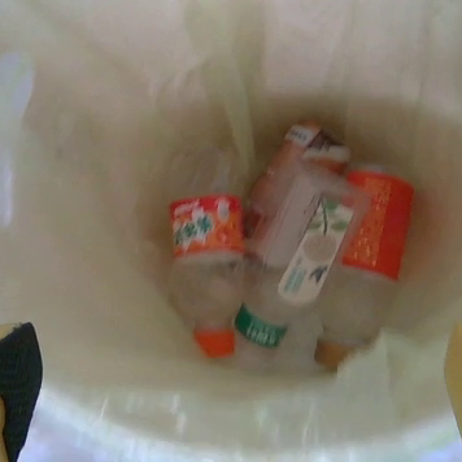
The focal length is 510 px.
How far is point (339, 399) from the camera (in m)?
0.140
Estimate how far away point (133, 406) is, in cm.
14.1
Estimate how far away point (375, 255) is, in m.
0.379
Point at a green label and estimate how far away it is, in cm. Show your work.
Location: (257, 331)
Edge pixels: (236, 317), (280, 340)
Apparent span = √((280 − 236)² + (340 − 317)²) = 50 px
Actual span ≈ 3.6 cm
Distance from the camera = focal length × actual span ÷ apparent span = 510 × 3.6 ÷ 50 = 36.7 cm
